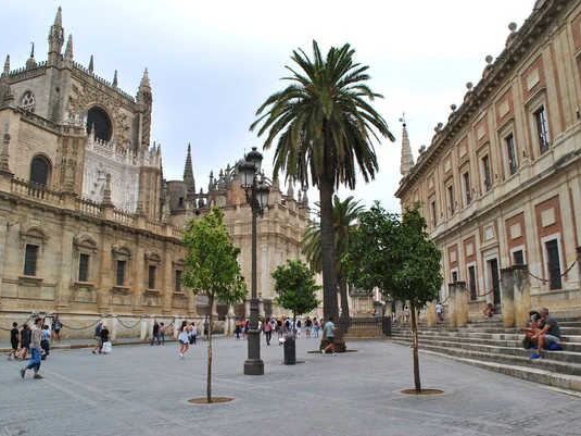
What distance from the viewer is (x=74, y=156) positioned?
44325 mm

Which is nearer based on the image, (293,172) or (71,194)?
(293,172)

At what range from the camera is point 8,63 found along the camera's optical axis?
49126 millimetres

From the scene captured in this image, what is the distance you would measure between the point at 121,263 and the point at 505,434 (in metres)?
28.8

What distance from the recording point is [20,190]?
24278mm

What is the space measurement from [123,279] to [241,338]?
989 centimetres

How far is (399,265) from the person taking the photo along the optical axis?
9.26 meters

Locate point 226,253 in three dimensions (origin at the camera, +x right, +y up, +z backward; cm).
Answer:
(-155, -86, -1143)

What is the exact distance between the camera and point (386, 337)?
28.9 metres

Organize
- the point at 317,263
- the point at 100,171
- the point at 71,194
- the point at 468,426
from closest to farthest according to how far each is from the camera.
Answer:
the point at 468,426, the point at 71,194, the point at 317,263, the point at 100,171

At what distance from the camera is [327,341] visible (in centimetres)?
1948

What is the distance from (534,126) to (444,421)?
14.8m

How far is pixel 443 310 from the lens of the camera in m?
27.3

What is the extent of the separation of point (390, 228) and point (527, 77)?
12.3 m

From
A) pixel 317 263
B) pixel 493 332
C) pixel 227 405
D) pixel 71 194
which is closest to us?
pixel 227 405

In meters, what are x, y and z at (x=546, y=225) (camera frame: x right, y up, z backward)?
(8.94, -0.27, -16.73)

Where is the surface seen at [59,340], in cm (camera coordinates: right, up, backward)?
(-1162, -616, -2370)

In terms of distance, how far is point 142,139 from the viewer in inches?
2288

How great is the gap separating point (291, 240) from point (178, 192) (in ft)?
68.9

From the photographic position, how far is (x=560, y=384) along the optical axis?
8668 millimetres

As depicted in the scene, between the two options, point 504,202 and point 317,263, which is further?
point 317,263

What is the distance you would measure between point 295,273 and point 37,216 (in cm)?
1454

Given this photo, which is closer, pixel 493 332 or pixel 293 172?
pixel 493 332
